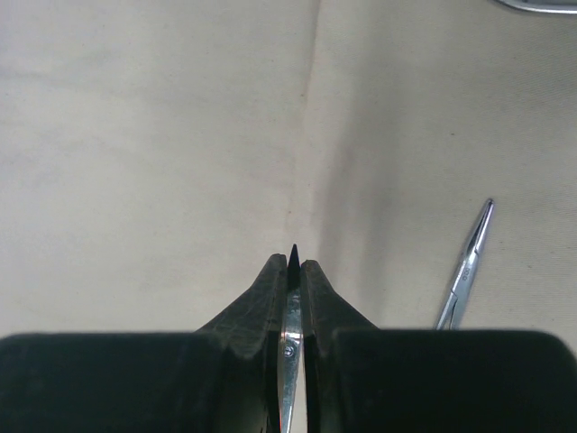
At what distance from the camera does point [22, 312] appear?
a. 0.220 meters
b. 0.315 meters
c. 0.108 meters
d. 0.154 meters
b
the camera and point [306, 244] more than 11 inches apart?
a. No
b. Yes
a
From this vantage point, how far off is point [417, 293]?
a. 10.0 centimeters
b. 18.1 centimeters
b
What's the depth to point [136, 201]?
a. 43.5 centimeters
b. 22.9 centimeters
b
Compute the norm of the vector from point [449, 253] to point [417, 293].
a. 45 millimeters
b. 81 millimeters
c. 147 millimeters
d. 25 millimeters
d
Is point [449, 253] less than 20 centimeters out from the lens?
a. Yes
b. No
a
